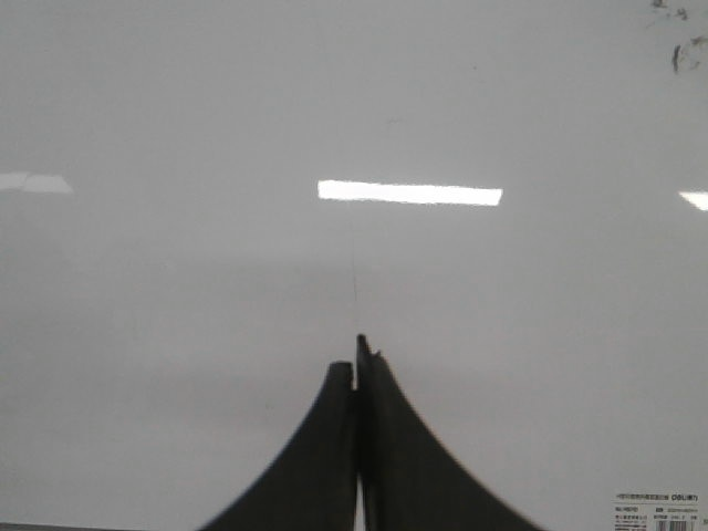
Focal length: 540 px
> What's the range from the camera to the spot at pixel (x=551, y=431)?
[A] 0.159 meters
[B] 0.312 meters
[B]
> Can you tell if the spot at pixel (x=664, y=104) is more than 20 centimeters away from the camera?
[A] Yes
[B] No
[A]
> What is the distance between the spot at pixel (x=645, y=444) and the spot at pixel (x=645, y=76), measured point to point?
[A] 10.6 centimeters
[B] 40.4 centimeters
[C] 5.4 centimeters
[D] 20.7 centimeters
[D]
